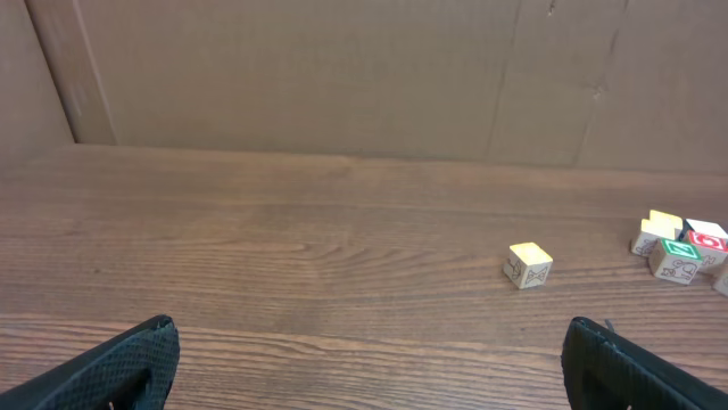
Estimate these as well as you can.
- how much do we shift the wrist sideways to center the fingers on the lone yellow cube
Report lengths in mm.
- That's 147 millimeters to the right.
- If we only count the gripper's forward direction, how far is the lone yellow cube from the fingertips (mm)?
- Close to 203 millimeters.
